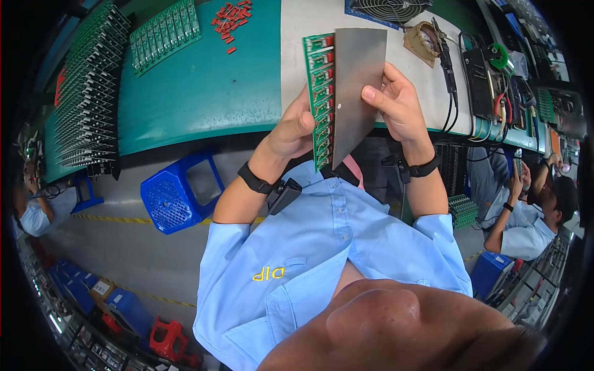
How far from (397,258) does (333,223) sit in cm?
14.2

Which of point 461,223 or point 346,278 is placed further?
point 461,223

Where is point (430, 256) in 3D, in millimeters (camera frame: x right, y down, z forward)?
(205, 118, 236)

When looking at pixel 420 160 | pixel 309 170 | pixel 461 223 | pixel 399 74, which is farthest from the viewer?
pixel 461 223

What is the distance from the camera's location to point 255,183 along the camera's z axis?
30.6cm

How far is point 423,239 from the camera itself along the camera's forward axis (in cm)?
27.5

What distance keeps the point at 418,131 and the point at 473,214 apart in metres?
0.724

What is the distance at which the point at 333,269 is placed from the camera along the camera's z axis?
0.214 metres

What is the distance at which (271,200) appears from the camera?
317mm

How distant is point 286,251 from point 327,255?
6.2 cm

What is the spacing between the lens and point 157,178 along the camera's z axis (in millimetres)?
601

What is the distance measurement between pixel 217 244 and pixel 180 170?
0.509 metres

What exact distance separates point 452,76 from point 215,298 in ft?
1.766

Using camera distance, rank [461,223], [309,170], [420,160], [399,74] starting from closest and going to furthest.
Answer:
[399,74], [420,160], [309,170], [461,223]

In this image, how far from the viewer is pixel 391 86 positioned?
236mm

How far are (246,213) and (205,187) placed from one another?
2.967ft

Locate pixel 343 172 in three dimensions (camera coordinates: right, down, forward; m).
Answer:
(0.112, -0.029, 0.507)

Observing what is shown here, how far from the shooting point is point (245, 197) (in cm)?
32.7

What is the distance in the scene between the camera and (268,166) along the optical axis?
291mm

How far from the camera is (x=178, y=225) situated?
651 mm

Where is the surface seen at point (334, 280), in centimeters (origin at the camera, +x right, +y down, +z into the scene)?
(3.8, 11.8, 20.7)

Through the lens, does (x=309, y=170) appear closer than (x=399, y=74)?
No

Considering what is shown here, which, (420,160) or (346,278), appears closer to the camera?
(346,278)
